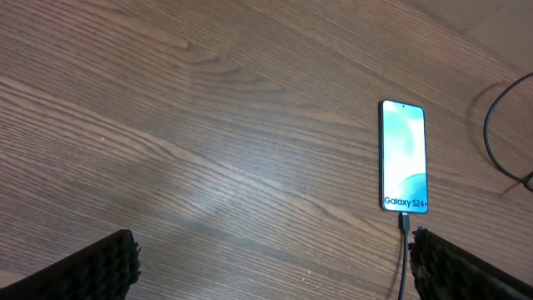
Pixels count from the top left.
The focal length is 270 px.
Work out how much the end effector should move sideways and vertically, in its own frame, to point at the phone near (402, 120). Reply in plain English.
It's 19.6cm to the right and 6.0cm down.
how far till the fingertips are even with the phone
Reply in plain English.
Estimated 29.9cm.
